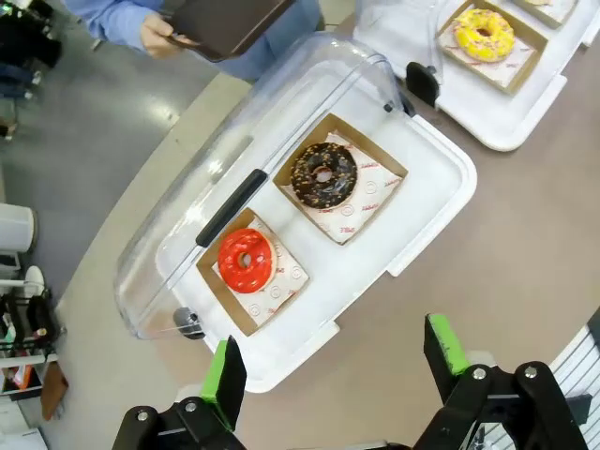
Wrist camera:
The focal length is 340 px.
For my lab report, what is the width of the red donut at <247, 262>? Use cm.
9.0
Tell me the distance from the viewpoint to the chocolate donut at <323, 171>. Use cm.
45.1
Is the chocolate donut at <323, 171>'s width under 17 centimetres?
Yes
